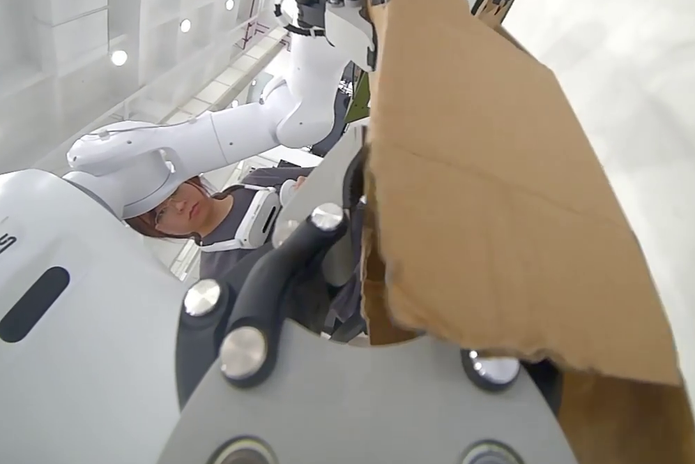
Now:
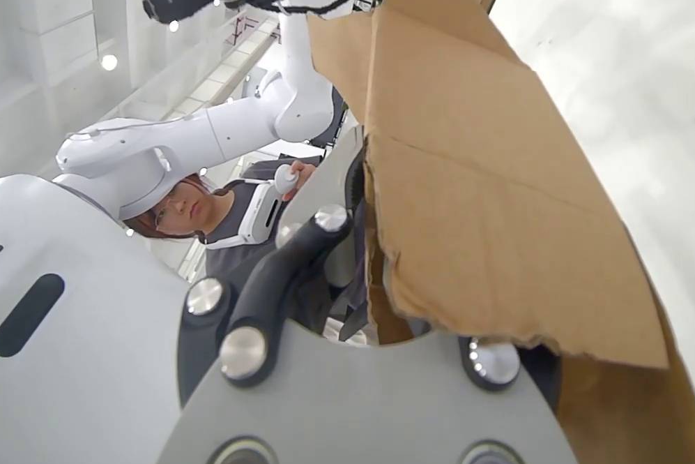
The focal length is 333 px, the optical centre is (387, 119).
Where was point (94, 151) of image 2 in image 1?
[102, 151]
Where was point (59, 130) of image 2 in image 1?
[64, 121]
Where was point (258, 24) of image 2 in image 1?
[269, 30]
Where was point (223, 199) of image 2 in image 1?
[222, 203]
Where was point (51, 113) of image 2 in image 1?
[57, 103]
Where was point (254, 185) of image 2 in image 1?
[253, 192]
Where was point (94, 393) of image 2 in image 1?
[89, 383]
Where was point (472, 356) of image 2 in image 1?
on the gripper
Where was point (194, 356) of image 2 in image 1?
on the gripper
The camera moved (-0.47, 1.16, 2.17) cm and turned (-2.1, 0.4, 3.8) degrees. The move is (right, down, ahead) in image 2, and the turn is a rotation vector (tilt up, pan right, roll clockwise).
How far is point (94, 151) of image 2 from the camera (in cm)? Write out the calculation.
In image 1: (102, 151)
Lens distortion: too large to triangulate
Depth ≈ 40.6 cm
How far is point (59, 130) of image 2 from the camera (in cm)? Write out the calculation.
In image 1: (64, 121)
Lens distortion: too large to triangulate
Depth ≈ 389.4 cm
